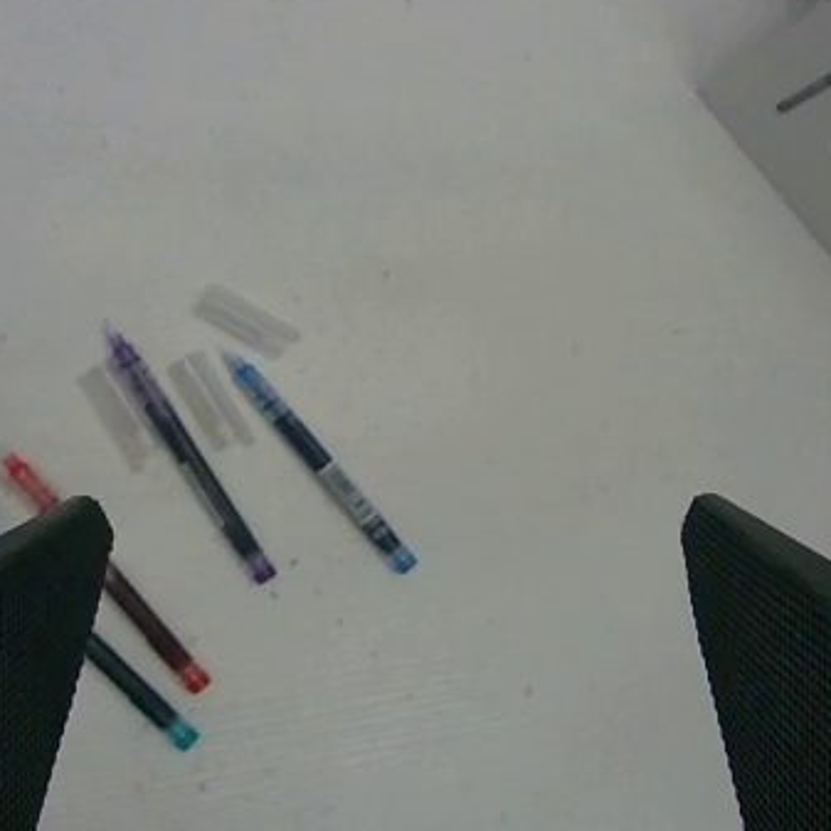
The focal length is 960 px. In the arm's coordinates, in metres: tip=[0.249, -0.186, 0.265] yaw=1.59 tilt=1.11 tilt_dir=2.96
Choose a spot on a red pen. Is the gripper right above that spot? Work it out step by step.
Red pen: pixel (23, 477)
Where the gripper would land: (165, 601)
Gap right in the picture ≈ -0.056 m
Gap up in the picture ≈ 0.045 m
Picture right, in the arm's axes = (cos(yaw), sin(yaw)) = (cos(1.59), sin(1.59)) = (-0.019, 1.000)
Picture up, in the arm's axes = (-sin(yaw), cos(yaw)) = (-1.000, -0.019)
Move = gap right · picture right + gap up · picture up = -0.056 · (-0.019, 1.000) + 0.045 · (-1.000, -0.019) = (-0.044, -0.057) m
Goal = tip + move = (0.249, -0.186) + (-0.044, -0.057) = (0.205, -0.243) m
Length of the move = √((-0.044)² + (-0.057)²) = 0.072 m
Lined up (within 0.02 m)? 0.072 ≥ 0.02, so no
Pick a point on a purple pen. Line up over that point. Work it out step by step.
Purple pen: pixel (134, 371)
Where the gripper would land: (165, 601)
Gap right in the picture ≈ -0.019 m
Gap up in the picture ≈ 0.089 m
Picture right, in the arm's axes = (cos(yaw), sin(yaw)) = (cos(1.59), sin(1.59)) = (-0.019, 1.000)
Picture up, in the arm's axes = (-sin(yaw), cos(yaw)) = (-1.000, -0.019)
Move = gap right · picture right + gap up · picture up = -0.019 · (-0.019, 1.000) + 0.089 · (-1.000, -0.019) = (-0.089, -0.021) m
Goal = tip + move = (0.249, -0.186) + (-0.089, -0.021) = (0.160, -0.207) m
Length of the move = √((-0.089)² + (-0.021)²) = 0.091 m
Already lined up (within 0.02 m)? 0.091 ≥ 0.02, so no
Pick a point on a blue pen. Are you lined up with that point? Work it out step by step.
Blue pen: pixel (250, 378)
Where the gripper would land: (165, 601)
Gap right in the picture ≈ 0.027 m
Gap up in the picture ≈ 0.091 m
Picture right, in the arm's axes = (cos(yaw), sin(yaw)) = (cos(1.59), sin(1.59)) = (-0.019, 1.000)
Picture up, in the arm's axes = (-sin(yaw), cos(yaw)) = (-1.000, -0.019)
Move = gap right · picture right + gap up · picture up = 0.027 · (-0.019, 1.000) + 0.091 · (-1.000, -0.019) = (-0.092, 0.025) m
Goal = tip + move = (0.249, -0.186) + (-0.092, 0.025) = (0.157, -0.161) m
Length of the move = √((-0.092)² + 0.025²) = 0.095 m
Lined up (within 0.02 m)? 0.095 ≥ 0.02, so no
